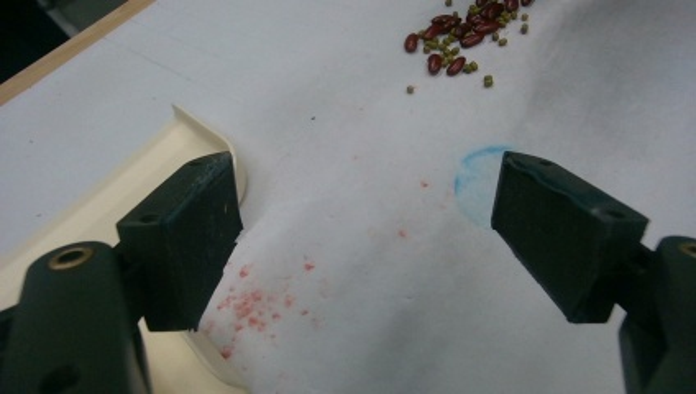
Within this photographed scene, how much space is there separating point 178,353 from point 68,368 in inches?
4.74

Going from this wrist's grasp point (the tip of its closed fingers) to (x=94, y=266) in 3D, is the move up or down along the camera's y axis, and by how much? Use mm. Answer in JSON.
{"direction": "down", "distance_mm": 18}

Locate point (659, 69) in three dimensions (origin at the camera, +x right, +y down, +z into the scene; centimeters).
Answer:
(16.3, -6.7, 18.5)

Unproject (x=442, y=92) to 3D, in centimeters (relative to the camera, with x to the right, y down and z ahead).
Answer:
(5.5, -6.1, 20.8)

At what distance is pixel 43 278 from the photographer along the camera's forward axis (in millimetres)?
63

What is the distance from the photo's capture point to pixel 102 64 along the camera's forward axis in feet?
1.035

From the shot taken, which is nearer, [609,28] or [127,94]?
[609,28]

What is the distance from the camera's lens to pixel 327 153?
0.660 feet

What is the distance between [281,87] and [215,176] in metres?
0.165

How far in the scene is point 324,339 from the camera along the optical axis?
14.6cm

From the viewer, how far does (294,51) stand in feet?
0.862

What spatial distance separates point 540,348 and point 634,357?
0.242 ft

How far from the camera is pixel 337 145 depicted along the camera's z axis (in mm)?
203

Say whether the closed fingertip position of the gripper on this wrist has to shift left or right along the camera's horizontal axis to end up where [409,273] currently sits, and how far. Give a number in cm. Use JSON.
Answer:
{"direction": "right", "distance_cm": 2.2}

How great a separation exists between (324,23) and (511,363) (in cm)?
25.6

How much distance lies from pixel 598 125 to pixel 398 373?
0.497 ft

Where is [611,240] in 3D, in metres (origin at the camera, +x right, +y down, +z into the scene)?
(0.051, 0.008, 0.068)

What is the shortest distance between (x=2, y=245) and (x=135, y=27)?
23.3 centimetres

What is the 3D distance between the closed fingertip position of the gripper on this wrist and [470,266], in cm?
7.2

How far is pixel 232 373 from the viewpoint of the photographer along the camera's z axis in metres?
0.145

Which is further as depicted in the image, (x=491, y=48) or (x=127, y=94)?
(x=127, y=94)

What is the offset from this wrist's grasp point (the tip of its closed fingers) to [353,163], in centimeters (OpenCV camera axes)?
(-0.2, -1.4, 8.6)

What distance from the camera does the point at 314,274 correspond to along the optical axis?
0.162 metres

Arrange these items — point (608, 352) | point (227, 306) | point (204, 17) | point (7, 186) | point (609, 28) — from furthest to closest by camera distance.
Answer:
point (204, 17) → point (7, 186) → point (609, 28) → point (227, 306) → point (608, 352)

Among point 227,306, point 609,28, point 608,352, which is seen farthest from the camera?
point 609,28

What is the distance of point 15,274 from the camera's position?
7.70 inches
